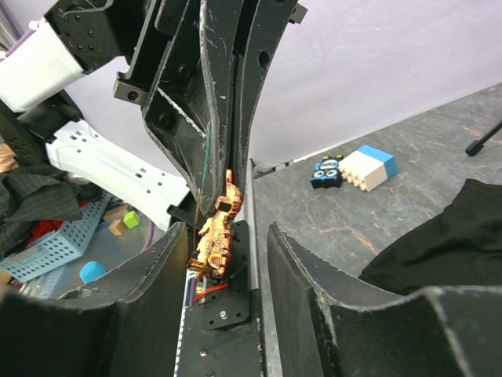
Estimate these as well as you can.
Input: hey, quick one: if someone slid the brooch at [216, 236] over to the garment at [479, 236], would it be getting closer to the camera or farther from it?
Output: Farther.
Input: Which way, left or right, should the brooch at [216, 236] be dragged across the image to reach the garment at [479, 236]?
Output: Right.
